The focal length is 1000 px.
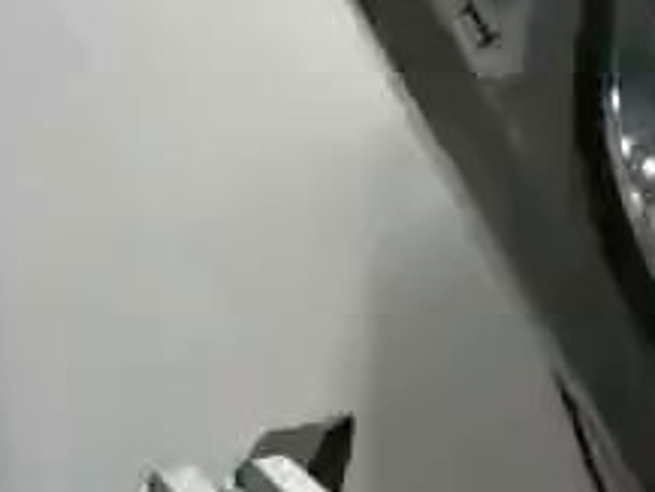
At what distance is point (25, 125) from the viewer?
1.578 m

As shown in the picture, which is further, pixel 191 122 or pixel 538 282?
pixel 191 122

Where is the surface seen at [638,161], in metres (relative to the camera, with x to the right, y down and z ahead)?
(0.192, -0.052, 0.592)

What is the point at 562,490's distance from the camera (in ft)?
4.500

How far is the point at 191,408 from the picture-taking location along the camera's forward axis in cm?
150.2

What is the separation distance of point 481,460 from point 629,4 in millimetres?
911

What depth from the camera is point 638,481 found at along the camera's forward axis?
63.4 centimetres

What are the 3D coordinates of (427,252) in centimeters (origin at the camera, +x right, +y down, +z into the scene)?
(14.7, 0.8, 141.9)

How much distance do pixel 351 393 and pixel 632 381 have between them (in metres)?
0.834

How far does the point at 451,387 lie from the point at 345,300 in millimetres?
195

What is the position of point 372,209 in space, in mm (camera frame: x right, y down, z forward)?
(70, -53, 1438)

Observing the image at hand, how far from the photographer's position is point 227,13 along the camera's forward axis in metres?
1.503

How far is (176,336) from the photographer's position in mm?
1509

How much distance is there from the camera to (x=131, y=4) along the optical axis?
154.1 cm

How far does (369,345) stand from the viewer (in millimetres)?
1436

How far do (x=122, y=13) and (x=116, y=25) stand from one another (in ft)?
0.066

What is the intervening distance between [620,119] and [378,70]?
86.8 cm

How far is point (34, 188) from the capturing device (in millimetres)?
1572

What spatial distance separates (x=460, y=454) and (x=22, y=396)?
654mm

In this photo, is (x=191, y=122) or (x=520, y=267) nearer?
(x=520, y=267)
